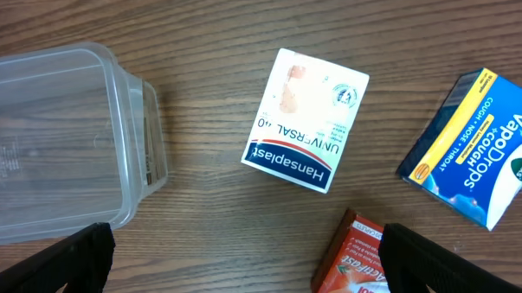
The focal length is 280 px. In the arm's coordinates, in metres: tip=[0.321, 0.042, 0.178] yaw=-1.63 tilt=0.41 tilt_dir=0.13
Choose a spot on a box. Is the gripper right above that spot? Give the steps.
Box: pixel (461, 163)
Going straight down, the gripper lands at: (257, 171)
Offset right in the image ≈ 0.172 m
Offset up in the image ≈ 0.009 m
Image right, in the arm's axes = (cos(yaw), sin(yaw)) = (cos(-1.63), sin(-1.63)) = (-0.059, -0.998)
Image up, in the arm's axes = (-sin(yaw), cos(yaw)) = (0.998, -0.059)
Move = offset right × image right + offset up × image up = 0.172 × (-0.059, -0.998) + 0.009 × (0.998, -0.059) = (-0.001, -0.172) m
New position = tip + move = (0.321, 0.042) + (-0.001, -0.172) = (0.320, -0.130) m
Distance to move = √((-0.001)² + (-0.172)²) = 0.172 m
Lined up (within 0.02 m)? 0.172 ≥ 0.02, so no
